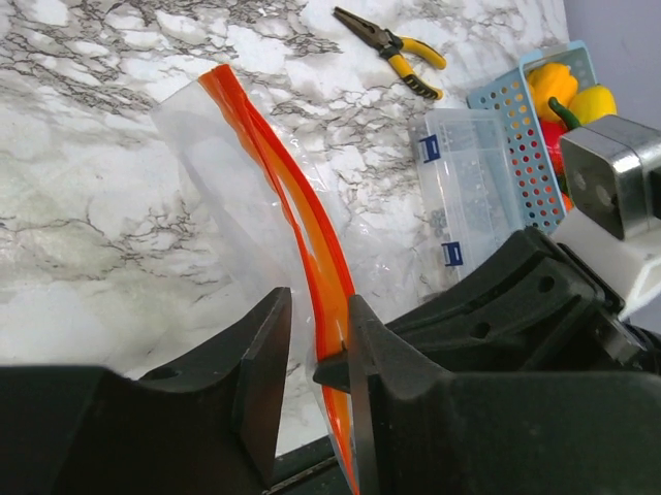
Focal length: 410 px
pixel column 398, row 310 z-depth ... 0.434 m
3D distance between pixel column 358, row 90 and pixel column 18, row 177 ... 0.315 m
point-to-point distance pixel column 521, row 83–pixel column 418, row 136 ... 0.147 m
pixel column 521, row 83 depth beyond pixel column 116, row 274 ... 0.188 m
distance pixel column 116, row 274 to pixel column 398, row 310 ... 0.273 m
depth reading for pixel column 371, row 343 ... 0.093 m
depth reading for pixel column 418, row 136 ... 0.449 m
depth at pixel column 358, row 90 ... 0.432 m
